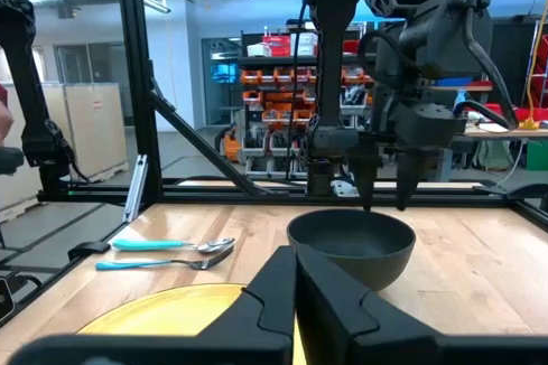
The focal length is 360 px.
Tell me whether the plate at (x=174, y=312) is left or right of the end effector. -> left
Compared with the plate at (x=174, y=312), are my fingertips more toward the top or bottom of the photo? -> top
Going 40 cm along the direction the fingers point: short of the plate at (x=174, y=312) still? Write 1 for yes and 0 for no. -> 0
